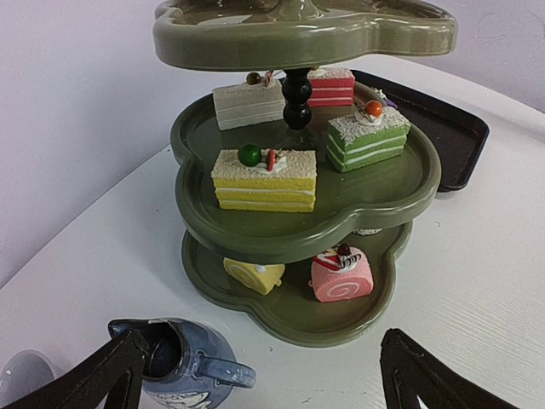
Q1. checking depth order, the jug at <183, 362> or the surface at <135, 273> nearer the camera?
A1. the jug at <183, 362>

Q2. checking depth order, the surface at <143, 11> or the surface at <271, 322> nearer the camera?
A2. the surface at <271, 322>

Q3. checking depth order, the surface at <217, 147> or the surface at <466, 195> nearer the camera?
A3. the surface at <217, 147>

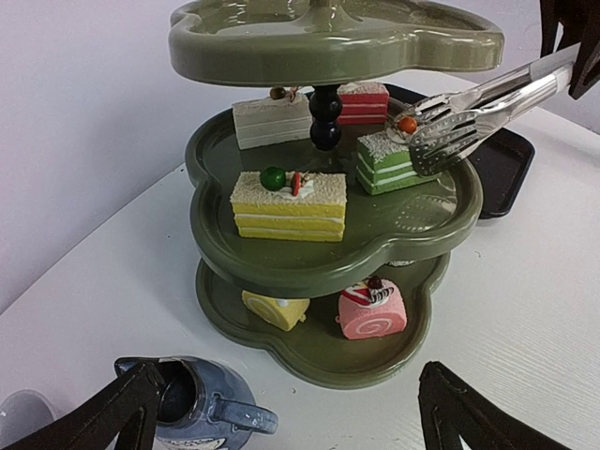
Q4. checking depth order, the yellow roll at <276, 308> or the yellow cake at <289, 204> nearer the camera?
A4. the yellow cake

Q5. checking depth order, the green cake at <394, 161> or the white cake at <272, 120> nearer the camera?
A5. the green cake

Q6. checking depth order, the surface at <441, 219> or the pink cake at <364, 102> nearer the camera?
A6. the surface at <441, 219>

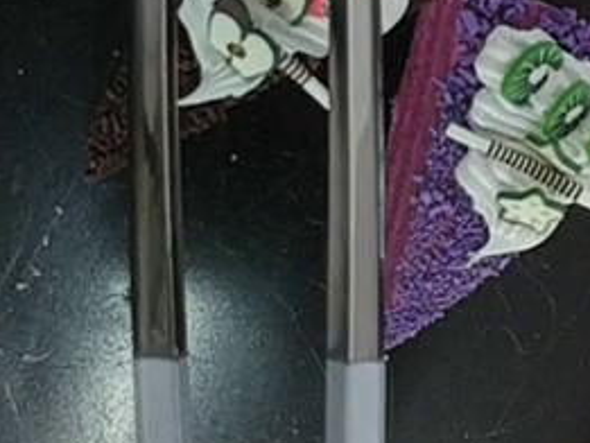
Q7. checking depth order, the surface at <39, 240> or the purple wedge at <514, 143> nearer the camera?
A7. the purple wedge at <514, 143>

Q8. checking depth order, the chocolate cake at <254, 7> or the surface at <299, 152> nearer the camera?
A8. the chocolate cake at <254, 7>

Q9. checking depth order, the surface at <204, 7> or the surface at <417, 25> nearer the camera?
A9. the surface at <204, 7>

